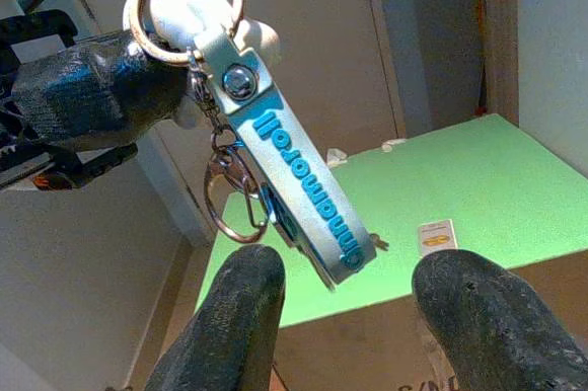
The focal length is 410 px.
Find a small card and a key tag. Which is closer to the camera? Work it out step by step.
Small card: at (436, 235), depth ≈ 58.2 cm
Key tag: at (309, 210), depth ≈ 11.6 cm
Comparison: 11.6 < 58.2
Answer: key tag
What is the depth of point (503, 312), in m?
0.07
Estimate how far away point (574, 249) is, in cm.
49.4
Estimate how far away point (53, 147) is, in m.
0.17
